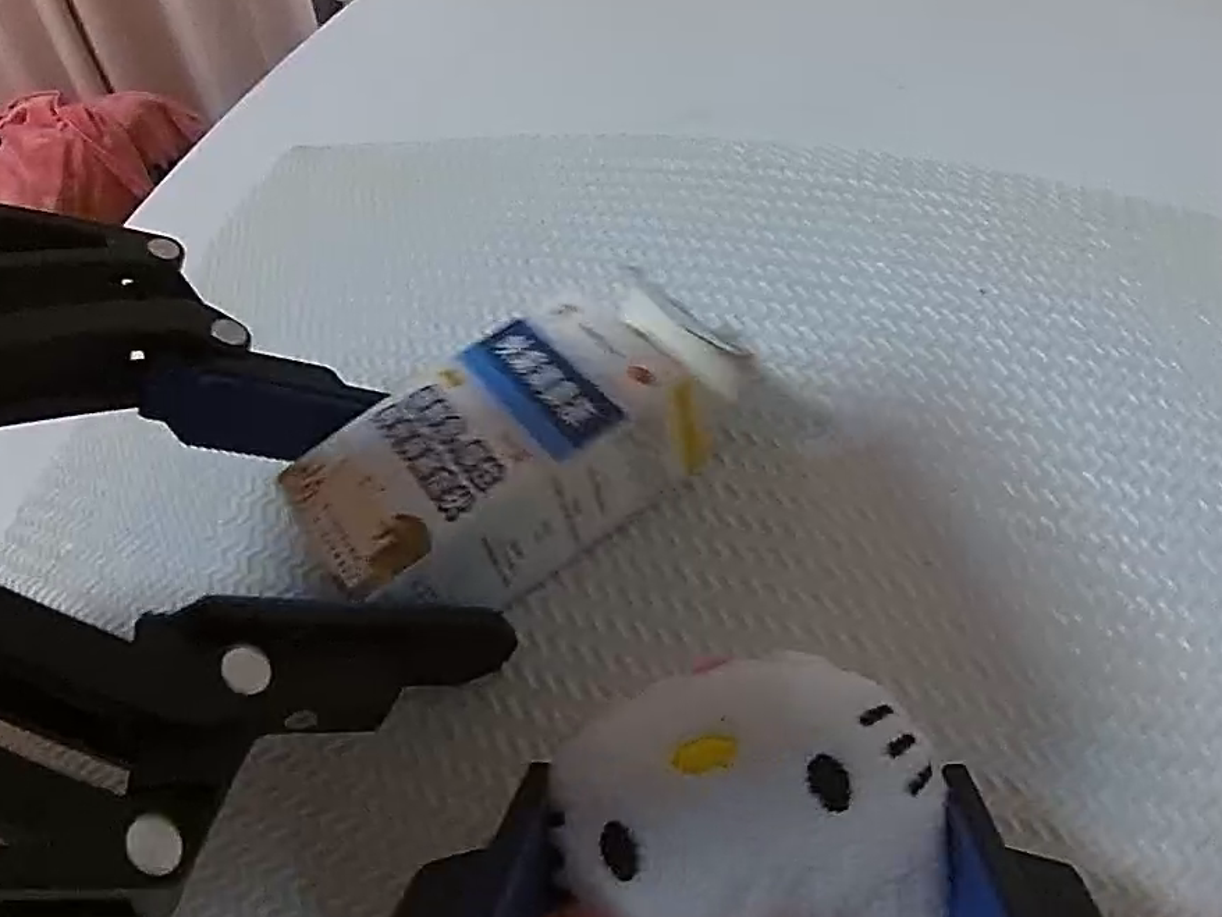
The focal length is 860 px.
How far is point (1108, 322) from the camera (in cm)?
17.5
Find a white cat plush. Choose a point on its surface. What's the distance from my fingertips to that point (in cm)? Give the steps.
Where the fingertips would meet: pixel (741, 808), depth ≈ 12.9 cm
White cat plush: pixel (756, 813), depth ≈ 10.3 cm
Forward = object depth - fingertip depth = 10.3 - 12.9 = -2.6 cm
Right of the fingertips ≈ 0.2 cm
Down from the fingertips ≈ -0.7 cm
Total distance = √(forward² + right² + down²) = √((-2.6)² + 0.2² + (-0.7)²) = 2.7 cm
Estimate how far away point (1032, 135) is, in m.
0.217
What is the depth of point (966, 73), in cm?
23.8
